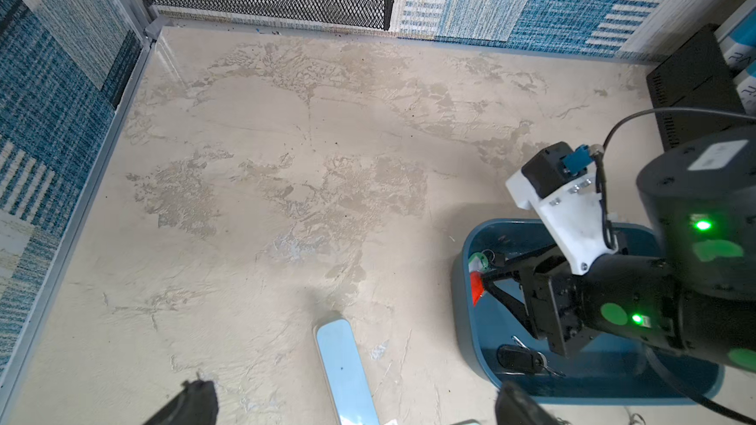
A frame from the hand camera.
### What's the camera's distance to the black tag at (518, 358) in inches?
approximately 12.6 inches

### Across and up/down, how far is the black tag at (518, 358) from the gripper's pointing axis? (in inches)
7.0 inches to the right and 6.9 inches down

